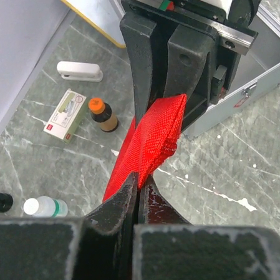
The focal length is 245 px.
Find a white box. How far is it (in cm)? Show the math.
Position in the image: (65, 117)
Opposite edges: (55, 136), (79, 93)
Size in pixels = √((79 - 55)² + (136 - 93)²) = 49 px
Actual size ≈ 11.1 cm
Distance from the camera = focal length × actual size / size in pixels = 245 × 11.1 / 49 = 55.5 cm
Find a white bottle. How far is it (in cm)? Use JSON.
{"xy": [44, 206], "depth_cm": 44.2}
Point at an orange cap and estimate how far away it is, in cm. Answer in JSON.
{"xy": [96, 104], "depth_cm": 47.2}
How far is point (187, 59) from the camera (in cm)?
13.1
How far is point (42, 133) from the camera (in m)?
0.58
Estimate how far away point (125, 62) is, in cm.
60.9
